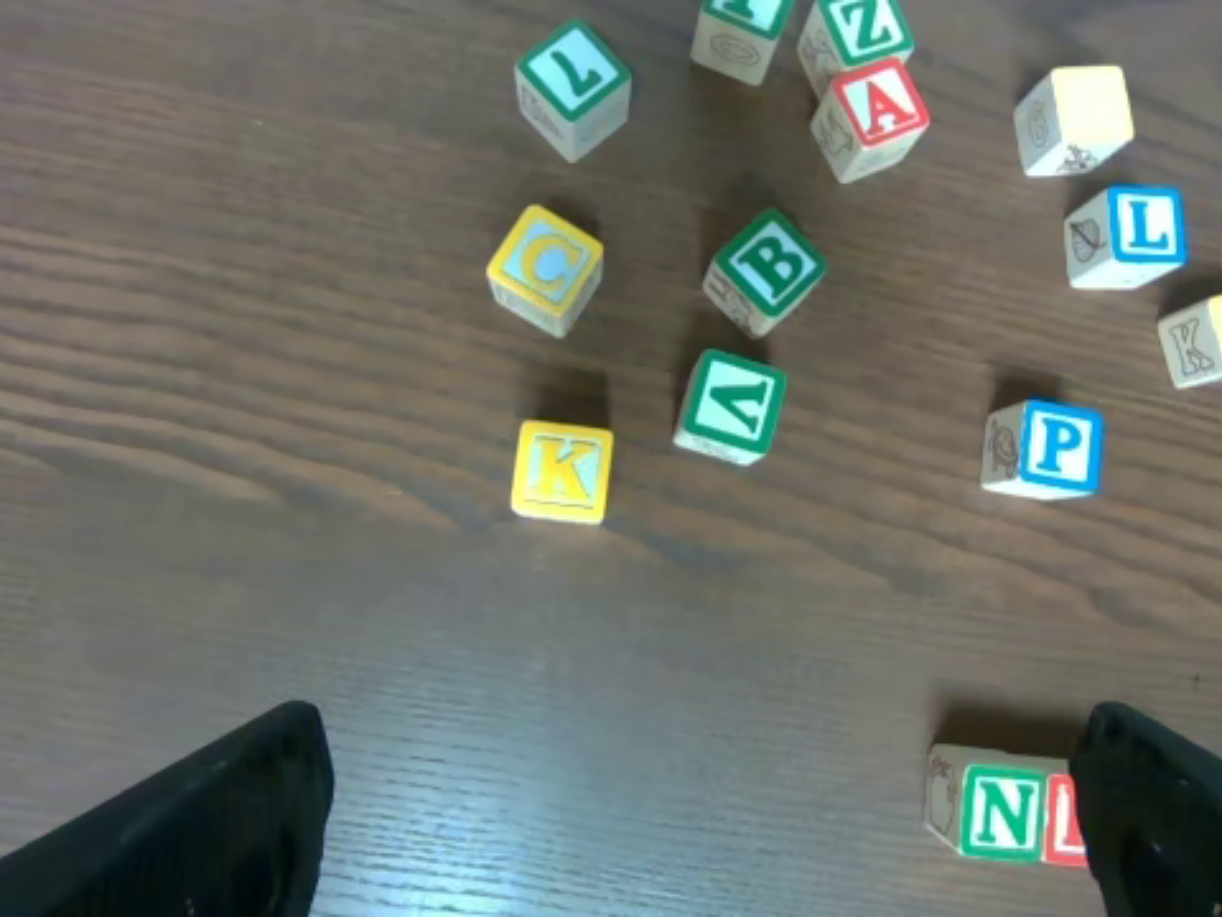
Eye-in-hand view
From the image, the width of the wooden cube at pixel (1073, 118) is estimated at 4.2 cm.
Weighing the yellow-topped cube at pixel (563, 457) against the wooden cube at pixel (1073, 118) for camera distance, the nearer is the yellow-topped cube.
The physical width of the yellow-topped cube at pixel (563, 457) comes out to 3.0 cm.
